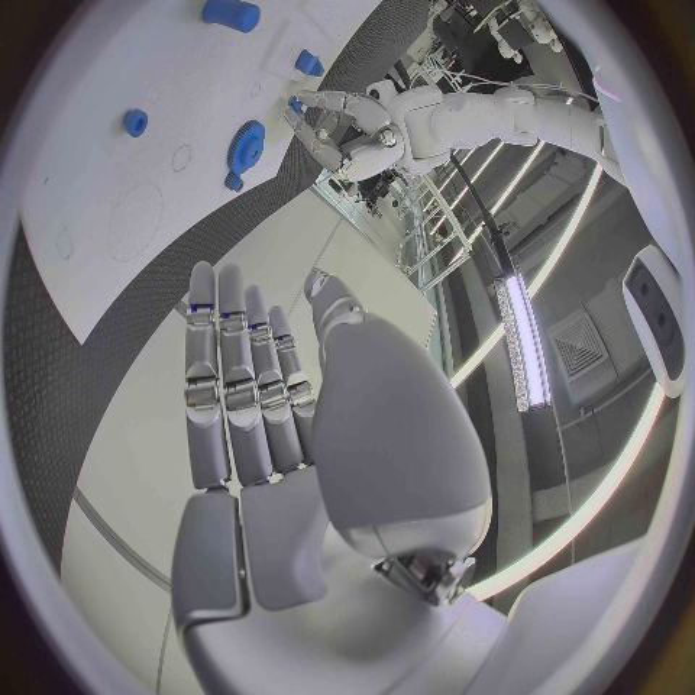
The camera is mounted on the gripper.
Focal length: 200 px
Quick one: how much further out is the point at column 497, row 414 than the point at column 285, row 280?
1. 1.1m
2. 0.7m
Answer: 2
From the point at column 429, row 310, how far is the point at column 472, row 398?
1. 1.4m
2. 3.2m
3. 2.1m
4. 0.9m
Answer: 1
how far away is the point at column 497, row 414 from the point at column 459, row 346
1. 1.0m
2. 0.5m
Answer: 1
